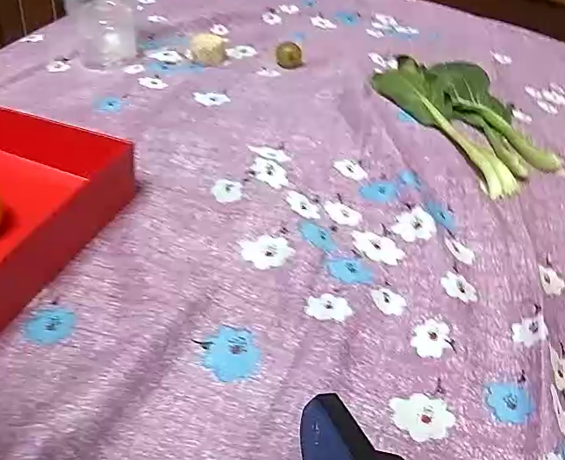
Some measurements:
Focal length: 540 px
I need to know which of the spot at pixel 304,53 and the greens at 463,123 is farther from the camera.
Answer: The spot at pixel 304,53 is farther.
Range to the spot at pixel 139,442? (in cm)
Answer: Depth: 17.7cm.
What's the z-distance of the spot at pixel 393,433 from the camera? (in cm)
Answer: 19.4cm, roughly.
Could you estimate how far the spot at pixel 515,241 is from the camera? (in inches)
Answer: It's about 11.2in away.
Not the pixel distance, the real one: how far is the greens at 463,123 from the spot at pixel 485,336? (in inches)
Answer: I get 8.5in.
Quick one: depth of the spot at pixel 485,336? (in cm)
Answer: Roughly 23.8cm from the viewpoint.
